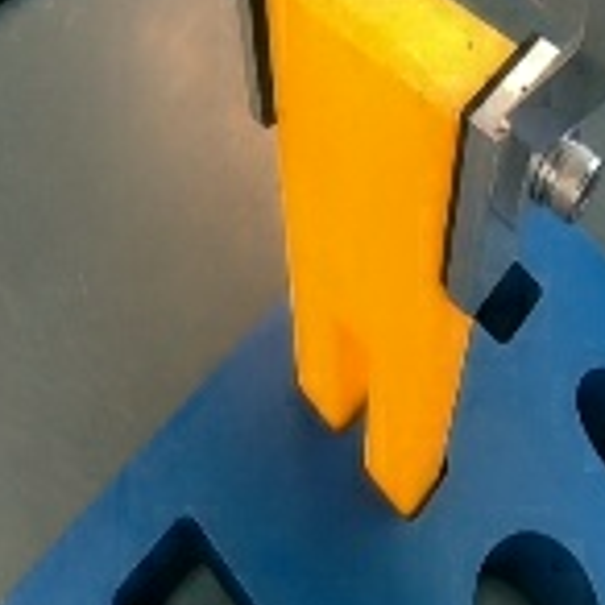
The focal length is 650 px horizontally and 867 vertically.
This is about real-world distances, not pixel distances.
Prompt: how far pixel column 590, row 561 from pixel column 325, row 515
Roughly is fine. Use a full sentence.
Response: A string stretched from pixel column 590, row 561 to pixel column 325, row 515 would measure 9 centimetres.

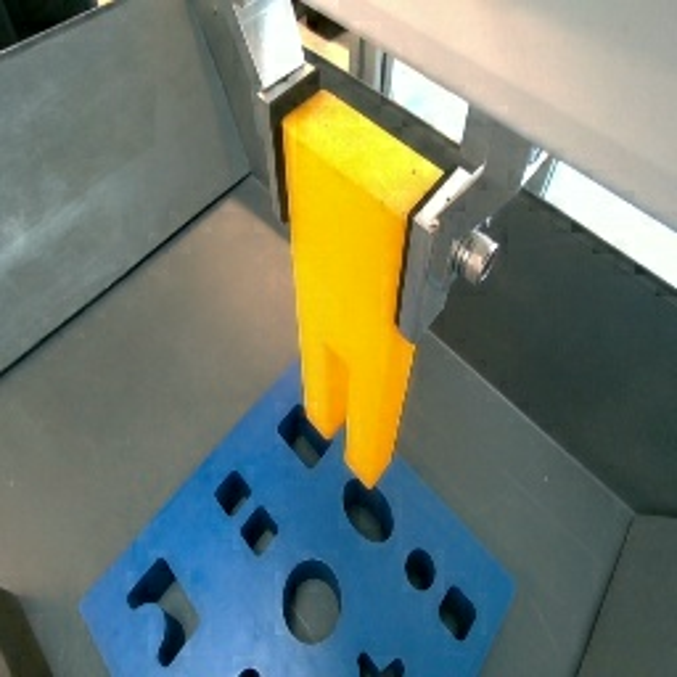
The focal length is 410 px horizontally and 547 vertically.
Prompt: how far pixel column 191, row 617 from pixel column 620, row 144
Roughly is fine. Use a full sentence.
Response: A string stretched from pixel column 191, row 617 to pixel column 620, row 144 would measure 37 centimetres.

